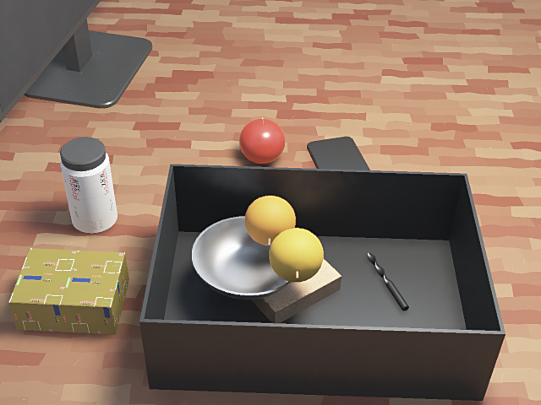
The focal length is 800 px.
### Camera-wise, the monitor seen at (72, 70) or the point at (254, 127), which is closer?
the point at (254, 127)

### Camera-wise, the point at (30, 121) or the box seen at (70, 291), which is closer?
the box seen at (70, 291)

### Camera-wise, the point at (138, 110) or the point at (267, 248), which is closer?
the point at (267, 248)

